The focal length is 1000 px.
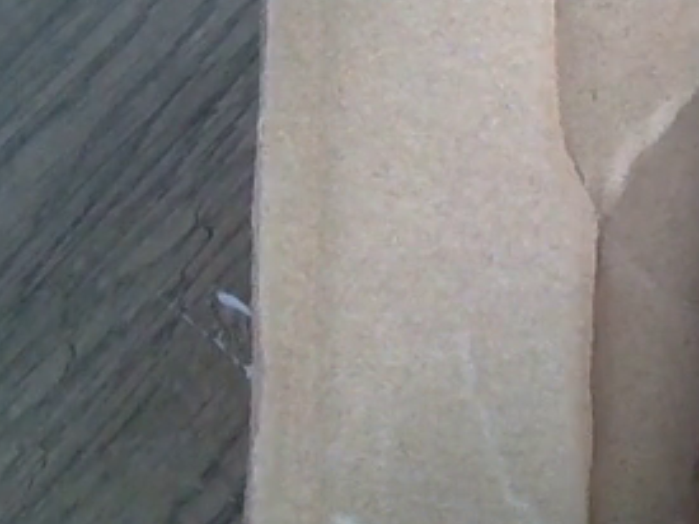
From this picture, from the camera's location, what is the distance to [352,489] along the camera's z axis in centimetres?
8.5

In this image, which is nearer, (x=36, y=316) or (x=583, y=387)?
(x=583, y=387)

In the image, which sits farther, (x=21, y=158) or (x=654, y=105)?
(x=21, y=158)

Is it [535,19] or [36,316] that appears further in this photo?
[36,316]

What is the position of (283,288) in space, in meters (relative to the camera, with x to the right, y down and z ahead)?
(-0.005, 0.002, 0.086)

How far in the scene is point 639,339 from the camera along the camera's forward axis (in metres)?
0.088

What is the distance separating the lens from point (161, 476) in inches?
10.43

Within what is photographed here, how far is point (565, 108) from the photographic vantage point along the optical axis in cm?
9.1

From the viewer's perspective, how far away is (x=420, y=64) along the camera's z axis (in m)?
0.090

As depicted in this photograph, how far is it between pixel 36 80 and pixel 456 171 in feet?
0.713

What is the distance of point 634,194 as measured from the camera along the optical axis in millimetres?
90

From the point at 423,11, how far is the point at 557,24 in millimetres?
13

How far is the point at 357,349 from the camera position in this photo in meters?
0.087

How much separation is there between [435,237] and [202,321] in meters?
0.187

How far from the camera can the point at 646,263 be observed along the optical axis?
88 mm

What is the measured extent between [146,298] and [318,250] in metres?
0.191

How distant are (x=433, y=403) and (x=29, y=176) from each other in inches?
8.45

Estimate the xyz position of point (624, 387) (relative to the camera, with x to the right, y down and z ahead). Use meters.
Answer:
(0.025, 0.011, 0.088)

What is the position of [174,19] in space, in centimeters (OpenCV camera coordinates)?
(-4.6, -6.6, 28.1)

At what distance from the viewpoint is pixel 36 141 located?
0.280 meters
